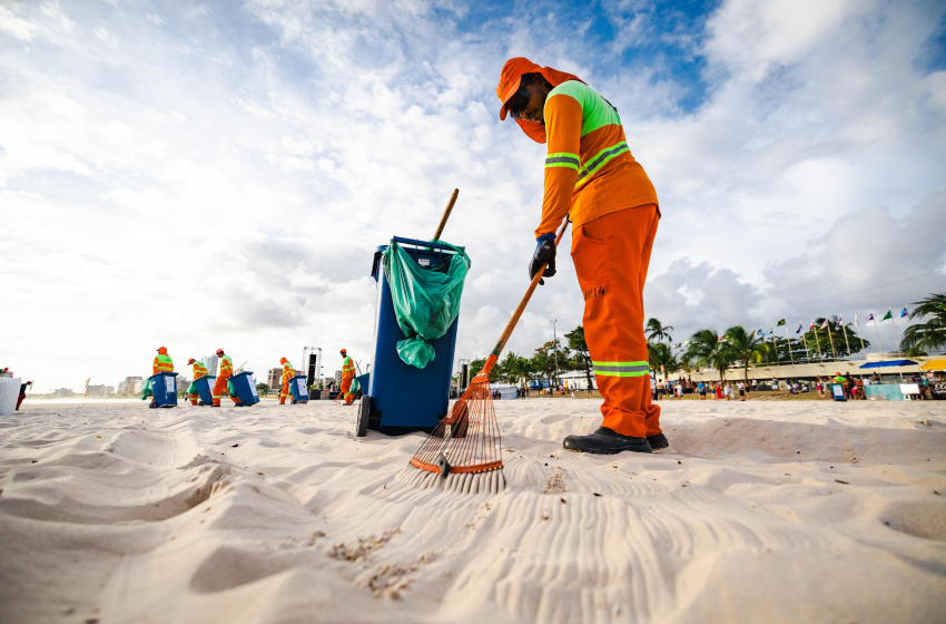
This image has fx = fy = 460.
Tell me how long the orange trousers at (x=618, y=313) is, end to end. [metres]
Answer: 0.896 metres
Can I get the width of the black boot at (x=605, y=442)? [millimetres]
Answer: 104 millimetres
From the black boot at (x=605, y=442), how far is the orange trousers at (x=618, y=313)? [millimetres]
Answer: 507 millimetres
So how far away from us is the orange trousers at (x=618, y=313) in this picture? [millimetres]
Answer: 1824 millimetres
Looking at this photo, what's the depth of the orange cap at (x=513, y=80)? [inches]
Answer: 86.4 inches
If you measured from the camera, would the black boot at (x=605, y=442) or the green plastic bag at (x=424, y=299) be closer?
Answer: The black boot
